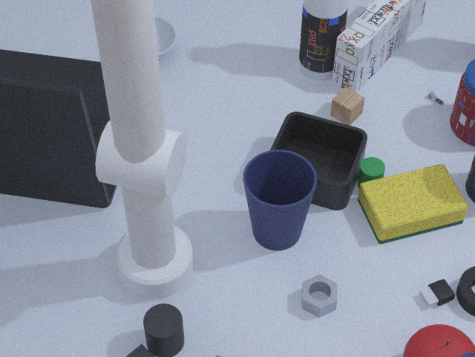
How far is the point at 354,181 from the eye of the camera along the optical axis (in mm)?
1106

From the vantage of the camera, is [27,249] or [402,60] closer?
[27,249]

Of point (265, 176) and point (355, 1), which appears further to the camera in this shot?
point (355, 1)

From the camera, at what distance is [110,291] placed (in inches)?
40.61

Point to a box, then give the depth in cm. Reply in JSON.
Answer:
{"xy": [374, 39], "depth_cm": 118.4}

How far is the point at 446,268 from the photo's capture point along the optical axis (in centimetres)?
105.1

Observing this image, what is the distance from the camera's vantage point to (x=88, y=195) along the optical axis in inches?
42.68

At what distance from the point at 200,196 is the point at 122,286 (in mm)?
156

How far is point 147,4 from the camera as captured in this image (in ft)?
2.394

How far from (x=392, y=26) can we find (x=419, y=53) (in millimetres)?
81

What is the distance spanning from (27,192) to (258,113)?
1.046 feet

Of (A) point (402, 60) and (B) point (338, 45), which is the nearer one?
(B) point (338, 45)

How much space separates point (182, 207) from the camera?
1107mm

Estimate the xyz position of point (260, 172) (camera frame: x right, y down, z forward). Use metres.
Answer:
(0.027, -0.007, 1.044)

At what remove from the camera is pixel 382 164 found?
1104 mm

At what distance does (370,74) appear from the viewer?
123.8 centimetres

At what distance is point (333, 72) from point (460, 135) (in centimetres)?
18.9

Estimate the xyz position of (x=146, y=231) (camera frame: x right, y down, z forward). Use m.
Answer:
(-0.096, 0.056, 0.954)
